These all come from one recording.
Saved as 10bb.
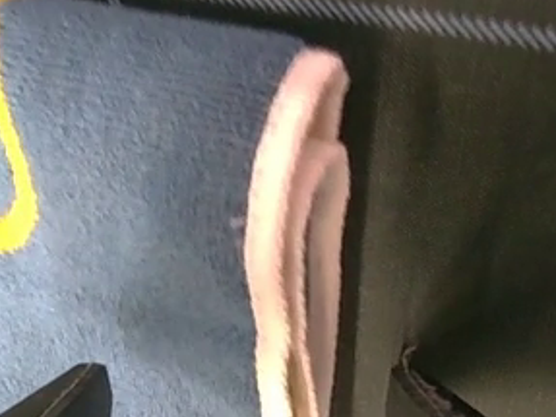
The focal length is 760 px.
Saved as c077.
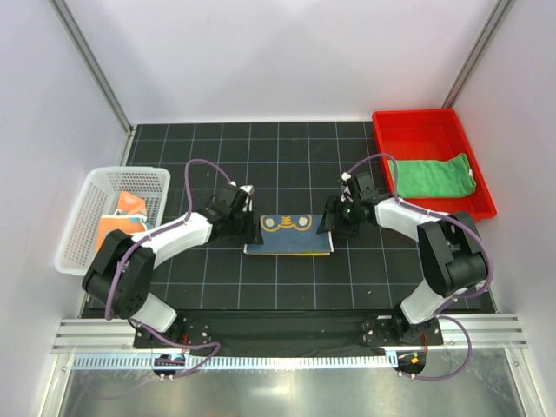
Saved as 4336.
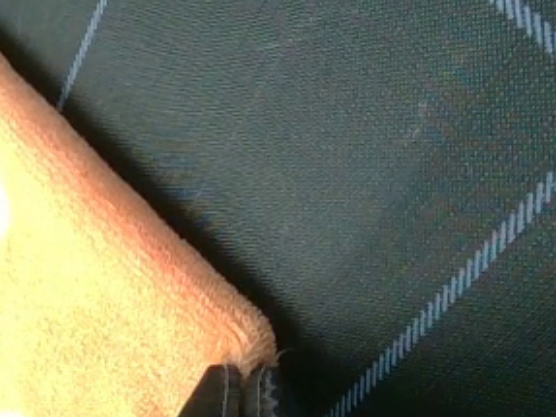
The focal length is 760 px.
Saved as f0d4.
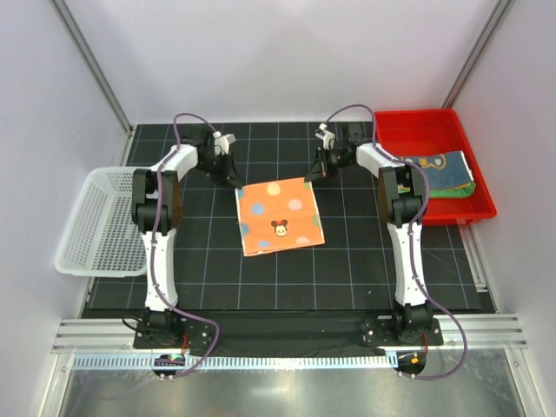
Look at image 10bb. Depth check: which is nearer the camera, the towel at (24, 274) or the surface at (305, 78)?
The surface at (305, 78)
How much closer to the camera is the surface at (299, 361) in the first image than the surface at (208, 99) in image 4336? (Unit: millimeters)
33 mm
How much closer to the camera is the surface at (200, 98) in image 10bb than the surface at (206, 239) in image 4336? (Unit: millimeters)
42 mm
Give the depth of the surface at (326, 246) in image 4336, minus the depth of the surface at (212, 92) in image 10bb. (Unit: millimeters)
20 mm
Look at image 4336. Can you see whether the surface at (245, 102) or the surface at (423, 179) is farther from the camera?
The surface at (245, 102)
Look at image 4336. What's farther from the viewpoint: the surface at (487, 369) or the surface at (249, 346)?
The surface at (249, 346)
